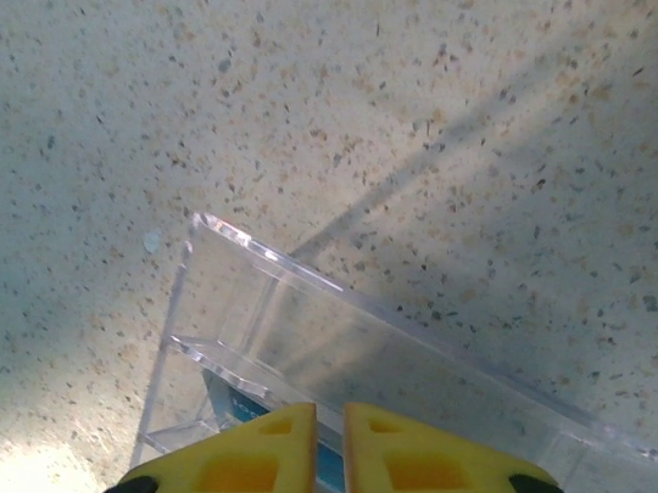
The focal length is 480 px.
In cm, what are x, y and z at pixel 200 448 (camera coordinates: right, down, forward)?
(-1.9, 3.1, 7.1)

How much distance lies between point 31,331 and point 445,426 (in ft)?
0.582

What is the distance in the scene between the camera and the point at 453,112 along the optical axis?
0.145 meters

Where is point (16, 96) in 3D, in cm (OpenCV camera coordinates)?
(-13.3, -6.4, 19.9)

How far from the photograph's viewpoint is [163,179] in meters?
0.179

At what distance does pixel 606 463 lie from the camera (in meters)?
0.138

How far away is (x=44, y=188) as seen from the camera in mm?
198

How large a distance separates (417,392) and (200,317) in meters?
0.083

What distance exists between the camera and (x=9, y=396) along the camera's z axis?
0.697 feet

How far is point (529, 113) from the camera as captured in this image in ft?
0.455

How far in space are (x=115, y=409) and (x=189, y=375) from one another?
4.1 cm

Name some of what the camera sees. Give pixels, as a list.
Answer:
- clear box (418, 356)

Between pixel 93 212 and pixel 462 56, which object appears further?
pixel 93 212

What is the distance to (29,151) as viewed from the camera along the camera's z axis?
0.653 feet

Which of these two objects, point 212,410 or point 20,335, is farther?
point 20,335

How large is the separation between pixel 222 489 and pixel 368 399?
0.095 meters

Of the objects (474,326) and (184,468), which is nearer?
(184,468)

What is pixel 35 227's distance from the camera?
20.1cm
